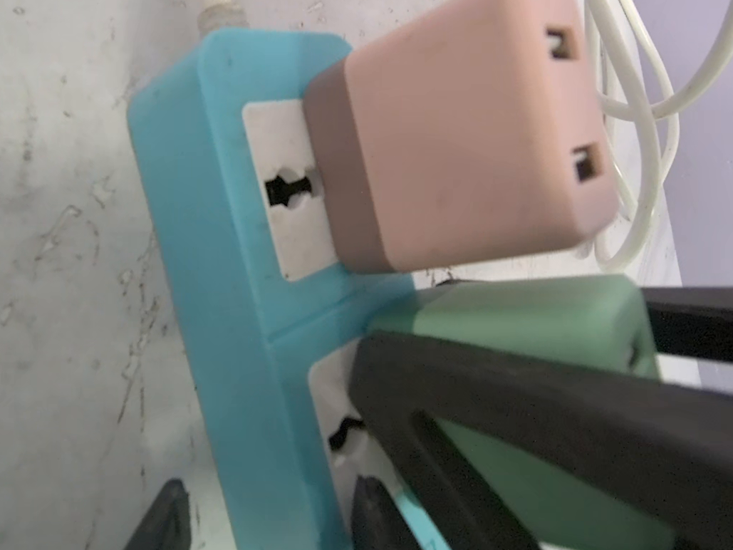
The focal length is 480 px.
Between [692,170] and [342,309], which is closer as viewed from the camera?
[342,309]

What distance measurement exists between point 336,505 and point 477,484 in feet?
0.090

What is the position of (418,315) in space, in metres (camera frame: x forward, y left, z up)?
(0.104, -0.010, -0.008)

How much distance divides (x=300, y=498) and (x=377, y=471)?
20 millimetres

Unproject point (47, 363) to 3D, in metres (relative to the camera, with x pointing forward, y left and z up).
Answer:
(0.085, 0.062, -0.016)

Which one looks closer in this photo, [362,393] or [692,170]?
[362,393]

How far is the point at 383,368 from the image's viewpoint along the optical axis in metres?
0.094

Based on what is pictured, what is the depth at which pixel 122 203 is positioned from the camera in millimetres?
98

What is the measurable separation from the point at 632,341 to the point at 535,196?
0.107 ft

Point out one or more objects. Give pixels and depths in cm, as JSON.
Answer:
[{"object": "pink plug", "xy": [456, 125], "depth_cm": 7.9}, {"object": "green plug", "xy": [528, 333], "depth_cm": 9.0}, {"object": "blue power strip", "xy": [233, 333], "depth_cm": 9.4}]

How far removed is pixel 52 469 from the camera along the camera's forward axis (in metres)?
0.085

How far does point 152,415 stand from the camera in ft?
0.332

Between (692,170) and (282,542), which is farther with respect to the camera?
(692,170)

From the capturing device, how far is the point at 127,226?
9.9 centimetres

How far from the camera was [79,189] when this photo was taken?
9.1cm

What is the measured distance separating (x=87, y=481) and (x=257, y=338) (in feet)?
0.145

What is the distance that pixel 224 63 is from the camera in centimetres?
8.4

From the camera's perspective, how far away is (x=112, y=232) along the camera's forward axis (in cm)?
9.6
